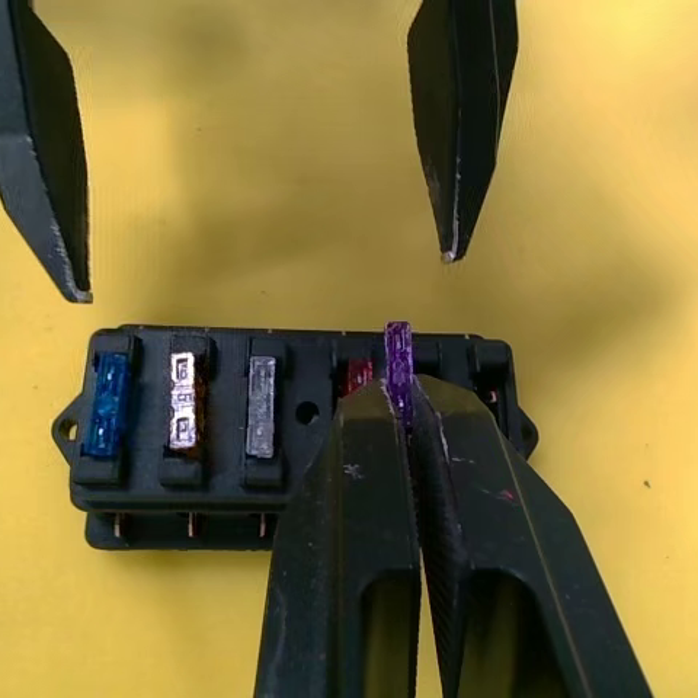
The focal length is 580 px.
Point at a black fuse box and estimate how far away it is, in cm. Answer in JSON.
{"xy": [150, 495], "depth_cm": 10.6}
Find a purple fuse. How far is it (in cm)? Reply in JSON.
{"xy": [399, 341], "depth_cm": 10.4}
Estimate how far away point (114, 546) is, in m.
0.116
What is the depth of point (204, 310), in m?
0.144
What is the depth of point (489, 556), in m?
0.059
